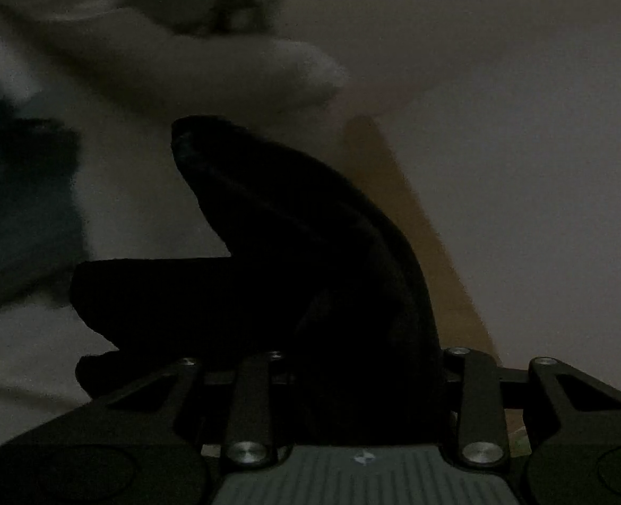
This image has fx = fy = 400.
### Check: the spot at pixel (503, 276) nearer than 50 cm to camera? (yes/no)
no

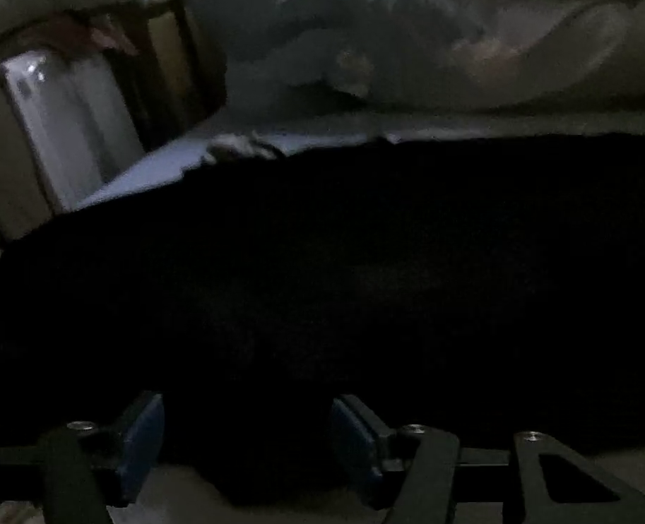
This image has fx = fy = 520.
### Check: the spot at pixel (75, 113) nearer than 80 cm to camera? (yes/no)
no

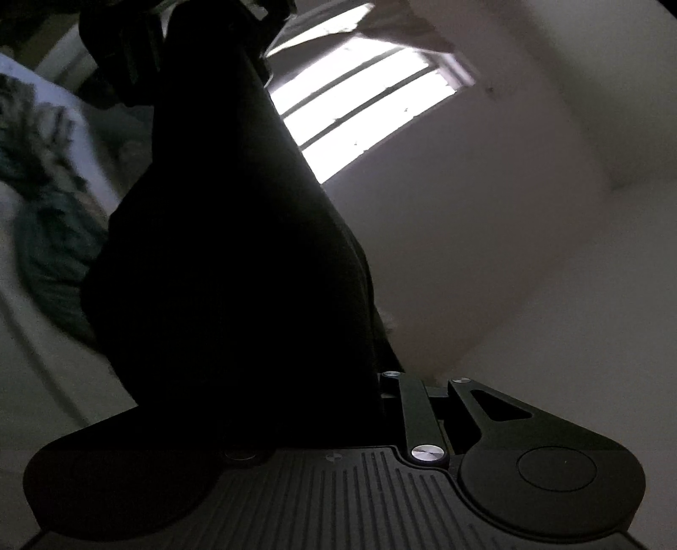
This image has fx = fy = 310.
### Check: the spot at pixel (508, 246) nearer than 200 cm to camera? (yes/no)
yes

